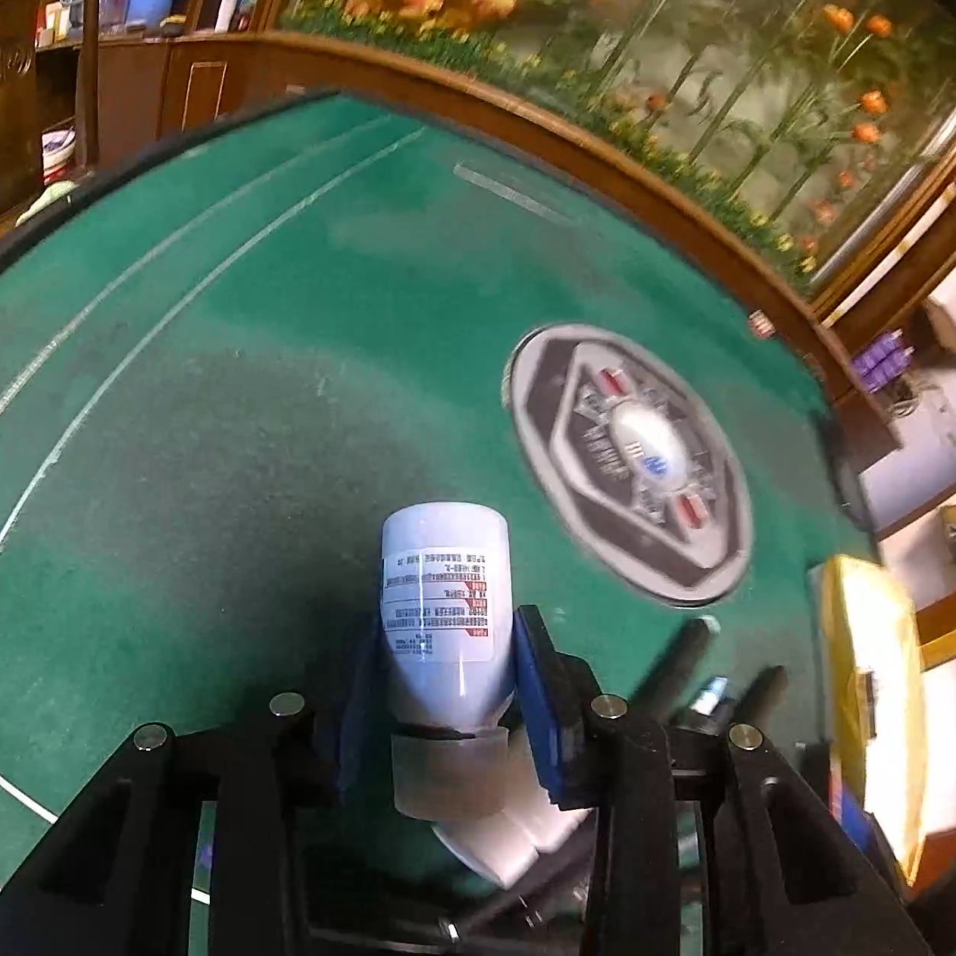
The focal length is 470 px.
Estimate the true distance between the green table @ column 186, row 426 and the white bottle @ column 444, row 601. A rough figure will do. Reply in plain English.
The white bottle @ column 444, row 601 lies at a distance from the green table @ column 186, row 426 of about 12 cm.

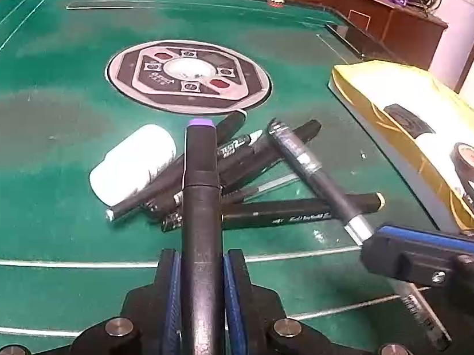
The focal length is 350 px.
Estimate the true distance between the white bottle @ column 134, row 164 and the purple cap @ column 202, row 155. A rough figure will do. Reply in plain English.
The purple cap @ column 202, row 155 lies at a distance from the white bottle @ column 134, row 164 of about 10 cm.

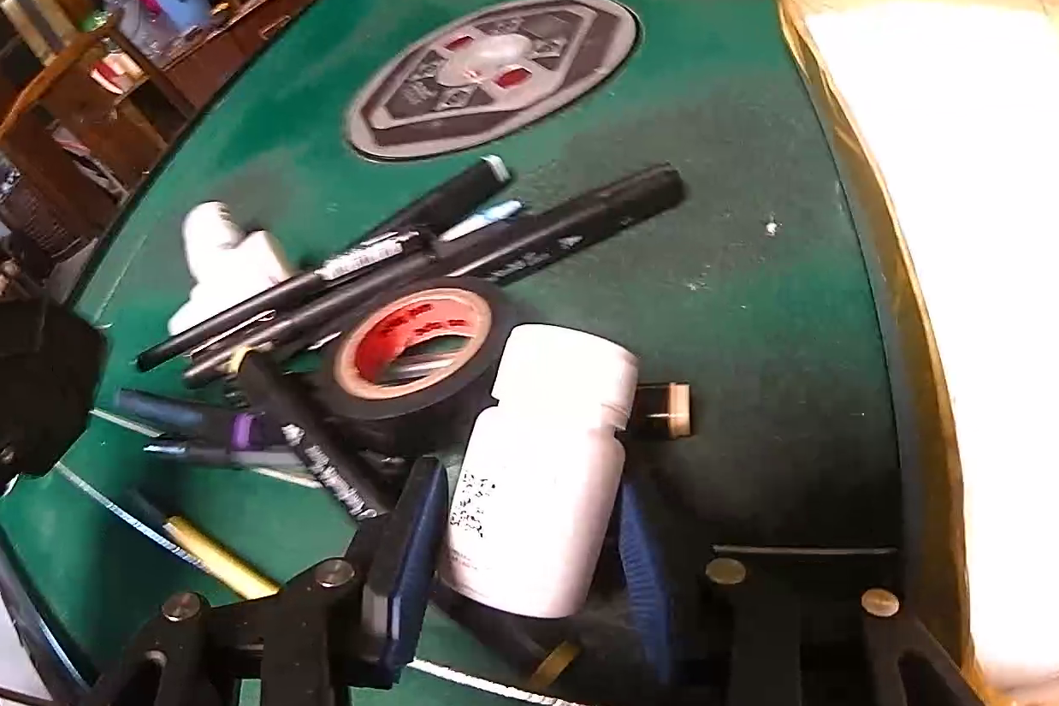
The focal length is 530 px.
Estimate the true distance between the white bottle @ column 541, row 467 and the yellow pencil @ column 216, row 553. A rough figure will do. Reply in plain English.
The yellow pencil @ column 216, row 553 lies at a distance from the white bottle @ column 541, row 467 of about 14 cm.

